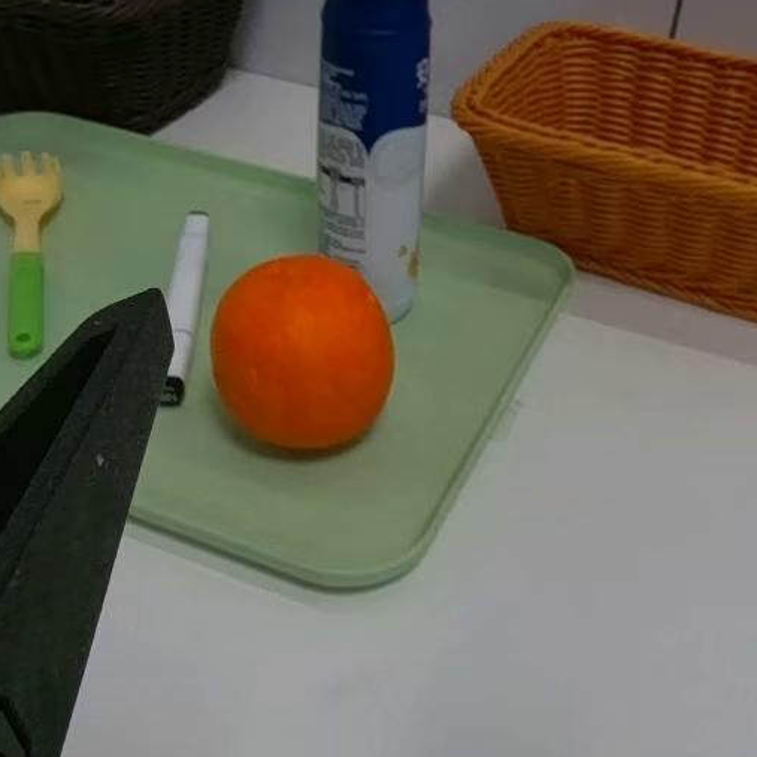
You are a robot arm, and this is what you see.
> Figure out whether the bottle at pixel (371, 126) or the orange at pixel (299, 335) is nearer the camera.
the orange
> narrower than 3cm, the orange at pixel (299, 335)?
no
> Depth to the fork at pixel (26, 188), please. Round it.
53cm
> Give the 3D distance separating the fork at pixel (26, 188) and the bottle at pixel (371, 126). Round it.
23cm
